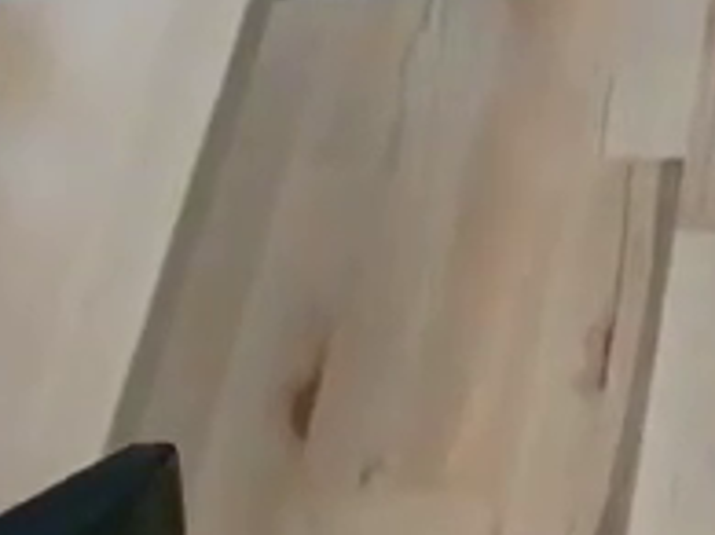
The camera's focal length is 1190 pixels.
| measured depth of the point at (606, 144) (inches) | 18 |
| closest between the point at (141, 522) and the point at (628, 401) | point at (141, 522) |
| proximity winner the point at (339, 141) vs the point at (570, 397) | point at (570, 397) |
| spatial distance the point at (522, 316) to the point at (397, 214) (inches) | 3 |
